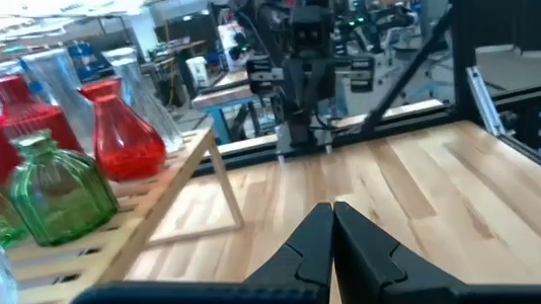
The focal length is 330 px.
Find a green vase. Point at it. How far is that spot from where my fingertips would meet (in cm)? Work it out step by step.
Where the fingertips would meet: pixel (335, 218), depth: about 11.0 cm
Green vase: pixel (63, 199), depth: about 24.9 cm
Ahead = object depth - fingertip depth = 24.9 - 11.0 = 13.9 cm
Right of the fingertips: about -19.5 cm
Down from the fingertips: about 1.0 cm
Distance = sqrt(ahead^2 + right^2 + down^2) = sqrt(13.9^2 + (-19.5)^2 + 1.0^2) = 24.0 cm
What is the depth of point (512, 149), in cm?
55.8
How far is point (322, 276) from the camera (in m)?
0.060
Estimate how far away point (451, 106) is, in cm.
72.7
